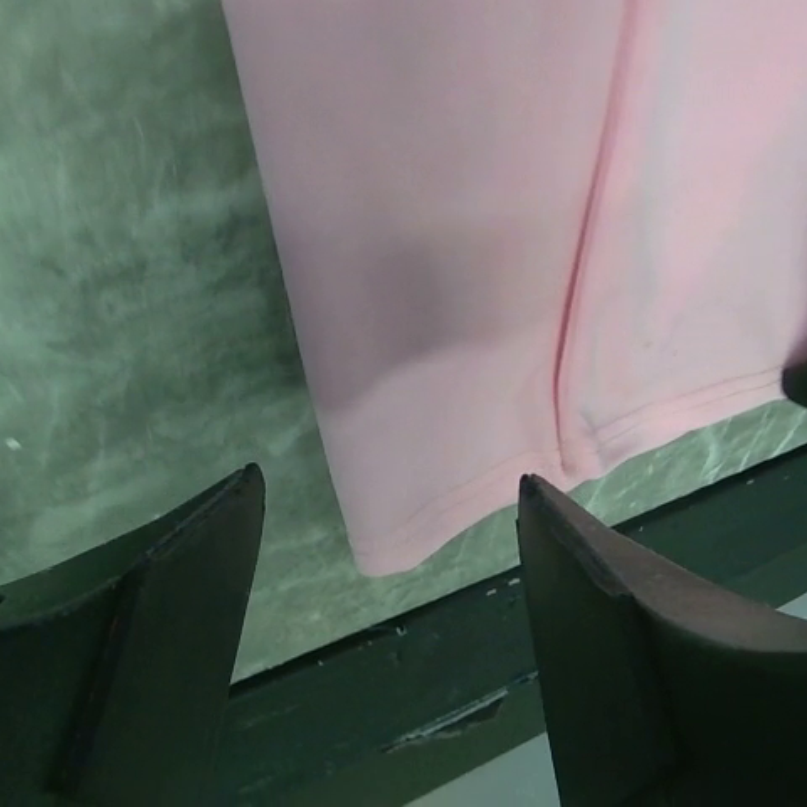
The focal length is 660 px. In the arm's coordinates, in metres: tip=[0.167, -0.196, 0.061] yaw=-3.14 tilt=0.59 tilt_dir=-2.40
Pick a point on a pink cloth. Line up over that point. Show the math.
Pink cloth: pixel (564, 219)
Where the gripper would land: (314, 388)
Offset right in the picture: about 0.080 m
Offset up in the picture: about 0.043 m
Picture right, in the arm's axes = (cos(yaw), sin(yaw)) = (cos(-3.14), sin(-3.14)) = (-1.000, -0.002)
Picture up, in the arm's axes = (-sin(yaw), cos(yaw)) = (0.002, -1.000)
Move = offset right * picture right + offset up * picture up = 0.080 * (-1.000, -0.002) + 0.043 * (0.002, -1.000) = (-0.080, -0.043) m
Target = tip + move = (0.167, -0.196) + (-0.080, -0.043) = (0.087, -0.239) m
Distance to move = sqrt((-0.080)^2 + (-0.043)^2) = 0.091 m
Lined up already (within 0.02 m)? 0.091 >= 0.02, so no
